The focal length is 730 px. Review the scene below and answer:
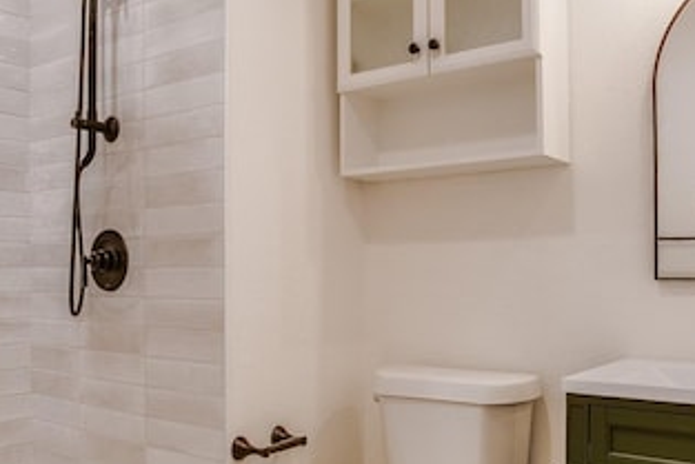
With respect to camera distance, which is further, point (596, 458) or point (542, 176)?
point (542, 176)

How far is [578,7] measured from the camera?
2.06 m

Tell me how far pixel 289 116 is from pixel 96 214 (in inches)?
25.5

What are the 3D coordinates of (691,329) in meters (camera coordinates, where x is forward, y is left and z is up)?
(1.83, -0.86, -0.25)

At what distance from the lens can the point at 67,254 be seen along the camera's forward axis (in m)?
2.29

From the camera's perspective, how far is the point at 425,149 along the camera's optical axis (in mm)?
2280

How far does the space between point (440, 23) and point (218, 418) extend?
3.94ft

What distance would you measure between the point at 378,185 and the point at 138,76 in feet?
2.61

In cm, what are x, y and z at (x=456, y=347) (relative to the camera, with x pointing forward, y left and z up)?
(218, -33, -35)

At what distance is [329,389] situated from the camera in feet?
7.19

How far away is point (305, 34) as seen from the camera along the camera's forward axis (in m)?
2.19

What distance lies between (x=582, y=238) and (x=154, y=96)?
1231 millimetres

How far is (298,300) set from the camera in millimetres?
2104

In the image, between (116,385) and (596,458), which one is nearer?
(596,458)

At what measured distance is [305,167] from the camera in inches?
85.2

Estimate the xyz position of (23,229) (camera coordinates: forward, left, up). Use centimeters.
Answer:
(241, 107, 0)

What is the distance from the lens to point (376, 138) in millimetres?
2357

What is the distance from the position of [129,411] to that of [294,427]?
1.56ft

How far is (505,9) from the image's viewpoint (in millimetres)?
1969

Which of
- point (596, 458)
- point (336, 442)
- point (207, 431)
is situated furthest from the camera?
point (336, 442)

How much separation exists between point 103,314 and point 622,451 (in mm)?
1472

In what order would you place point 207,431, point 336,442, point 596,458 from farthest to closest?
1. point 336,442
2. point 207,431
3. point 596,458
